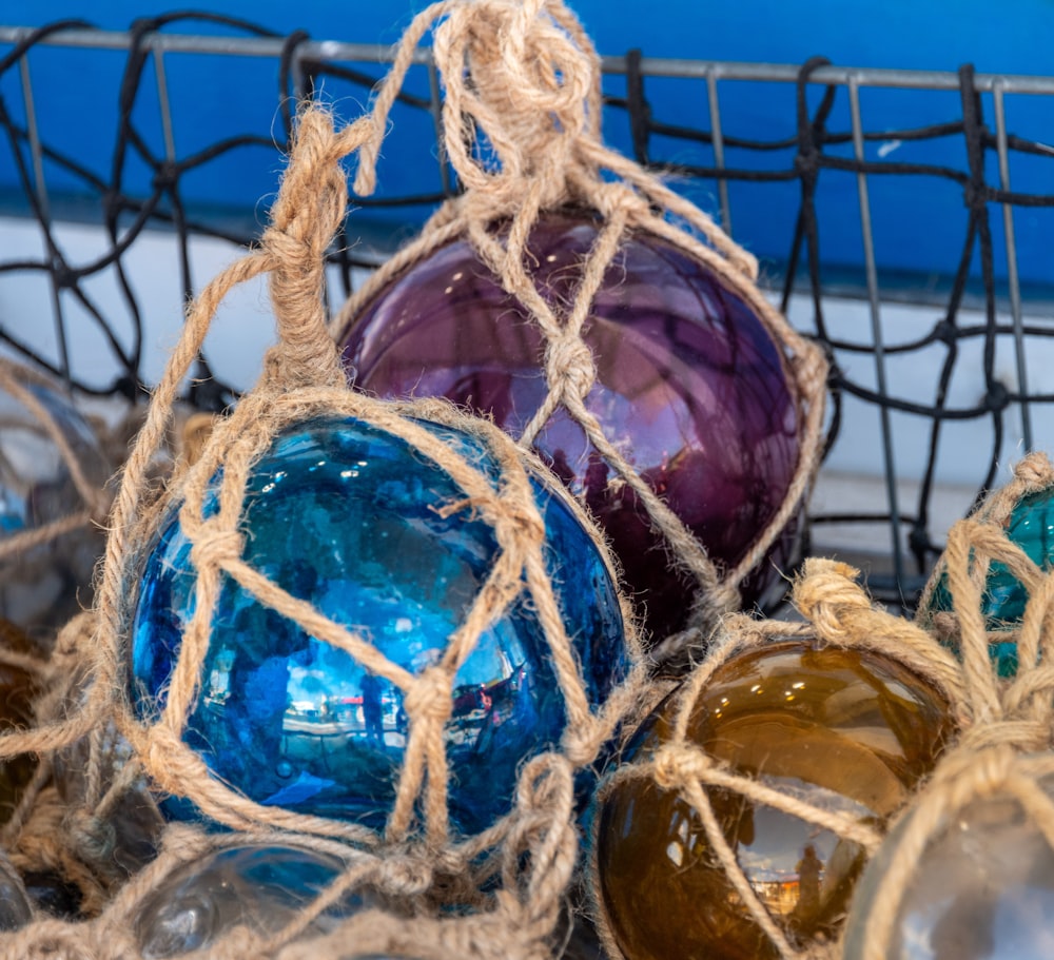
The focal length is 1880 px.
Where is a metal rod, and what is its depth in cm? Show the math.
Pixel: (878, 334)
Edges: (853, 81), (899, 583)
Span in the image = sqrt((899 - 853)^2 + (583 - 81)^2) = 504 px
Actual span: about 14.2 cm
Depth = focal length * actual span / span in the image = 1880 * 14.2 / 504 = 53.0 cm
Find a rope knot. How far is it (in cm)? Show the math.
Pixel: (830, 595)
Edges: (812, 557), (847, 632)
Span in the image = sqrt((847 - 812)^2 + (632 - 557)^2) = 83 px
Actual span: about 1.6 cm
Depth = focal length * actual span / span in the image = 1880 * 1.6 / 83 = 36.2 cm
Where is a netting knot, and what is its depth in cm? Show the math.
Pixel: (570, 365)
Edges: (560, 333), (582, 399)
Span in the image = sqrt((582 - 560)^2 + (399 - 333)^2) = 70 px
Actual span: about 1.5 cm
Depth = focal length * actual span / span in the image = 1880 * 1.5 / 70 = 40.3 cm
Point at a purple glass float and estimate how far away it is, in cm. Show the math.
Pixel: (641, 392)
Edges: (404, 272), (796, 522)
Span in the image = sqrt((796 - 404)^2 + (522 - 272)^2) = 465 px
Actual span: about 10.5 cm
Depth = focal length * actual span / span in the image = 1880 * 10.5 / 465 = 42.5 cm
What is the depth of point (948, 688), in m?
0.361
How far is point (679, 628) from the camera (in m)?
0.437
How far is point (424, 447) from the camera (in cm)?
37.2
